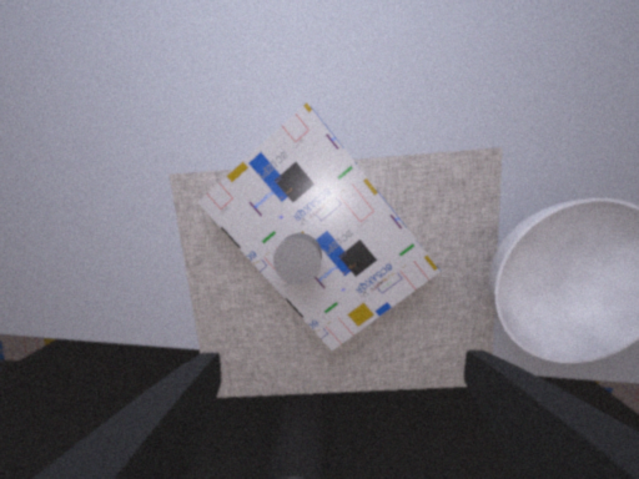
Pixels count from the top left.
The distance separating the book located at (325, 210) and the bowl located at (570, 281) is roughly 0.314 m.
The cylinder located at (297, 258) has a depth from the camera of 0.292 m.
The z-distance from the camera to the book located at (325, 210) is 0.311 m.
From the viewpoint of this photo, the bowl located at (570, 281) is 0.346 m away.
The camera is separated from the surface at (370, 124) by 0.322 m.
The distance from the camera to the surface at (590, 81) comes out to 0.307 m.
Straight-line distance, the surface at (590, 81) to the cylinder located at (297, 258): 0.370 m.
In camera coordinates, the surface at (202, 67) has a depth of 0.316 m.
